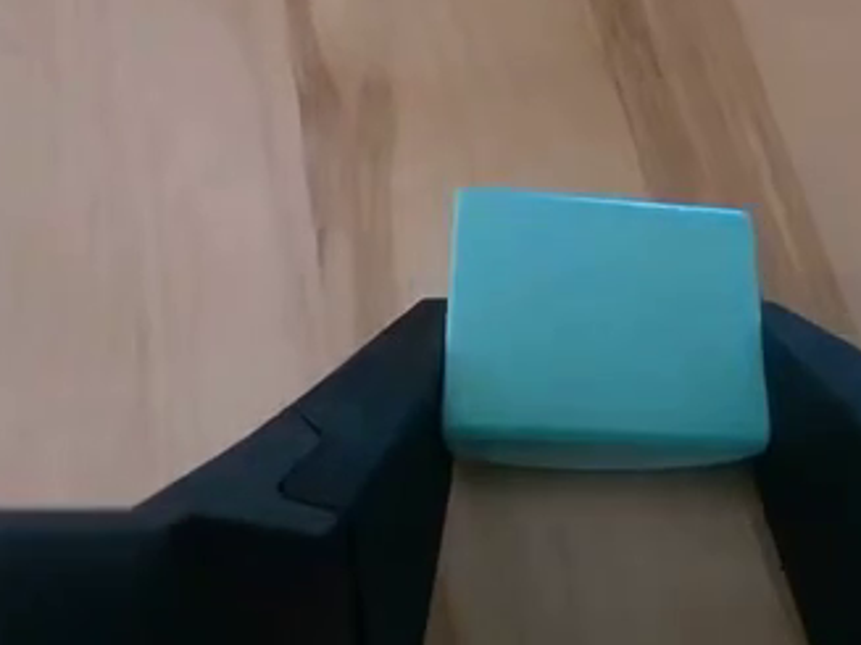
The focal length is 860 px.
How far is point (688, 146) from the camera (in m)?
0.13
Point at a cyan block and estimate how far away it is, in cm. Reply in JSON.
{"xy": [606, 330], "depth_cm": 9.3}
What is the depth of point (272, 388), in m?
0.11
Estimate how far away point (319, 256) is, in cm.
11.6
